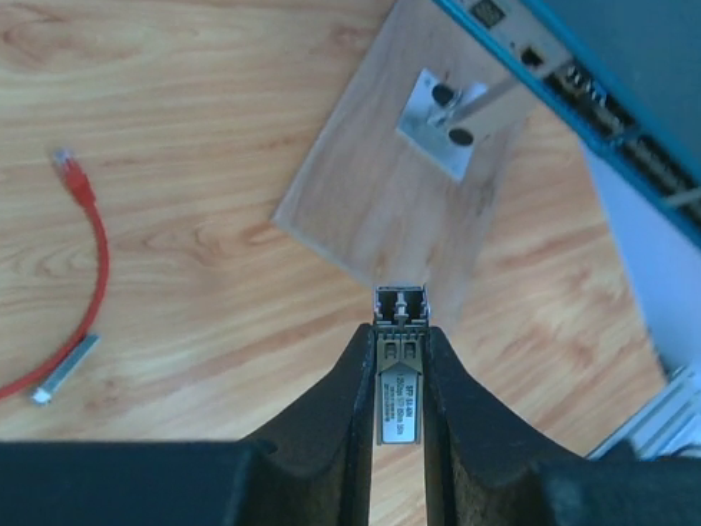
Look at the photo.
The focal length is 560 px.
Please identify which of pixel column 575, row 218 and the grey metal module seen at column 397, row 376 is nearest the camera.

It looks like the grey metal module seen at column 397, row 376 is nearer.

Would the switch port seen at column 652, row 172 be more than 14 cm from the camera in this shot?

yes

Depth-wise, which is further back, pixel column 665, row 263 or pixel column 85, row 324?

Pixel column 665, row 263.

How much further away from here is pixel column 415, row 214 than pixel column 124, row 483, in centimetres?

Pixel column 415, row 214 is farther by 55.5 cm.

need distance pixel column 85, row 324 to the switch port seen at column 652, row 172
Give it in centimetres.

It's about 40.2 cm.

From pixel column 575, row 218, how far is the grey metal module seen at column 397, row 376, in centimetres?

About 69.7 cm, straight-line.

